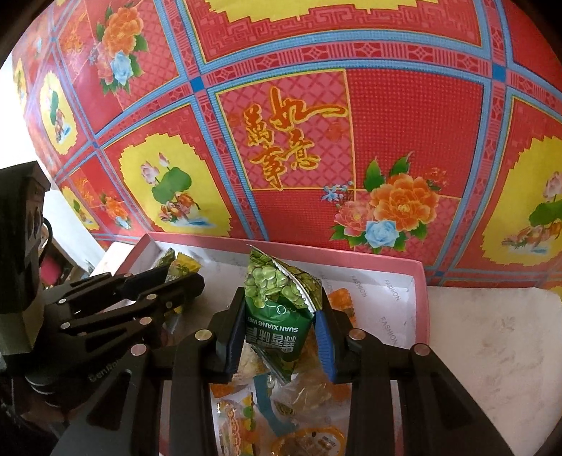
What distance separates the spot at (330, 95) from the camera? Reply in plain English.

Estimated at 3.3 inches.

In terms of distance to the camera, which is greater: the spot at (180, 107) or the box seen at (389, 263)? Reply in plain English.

That's the box seen at (389, 263).

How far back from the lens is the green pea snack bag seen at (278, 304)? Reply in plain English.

It's roughly 3.7 inches from the lens.

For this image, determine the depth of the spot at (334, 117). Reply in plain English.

That's 3.6 inches.

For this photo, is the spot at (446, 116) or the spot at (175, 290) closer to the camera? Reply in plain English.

That would be the spot at (446, 116).

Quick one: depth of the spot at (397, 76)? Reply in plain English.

2.6 inches.

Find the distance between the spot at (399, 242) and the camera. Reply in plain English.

Depth: 5.2 inches.

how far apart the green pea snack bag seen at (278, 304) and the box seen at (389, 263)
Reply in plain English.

approx 3.4 inches

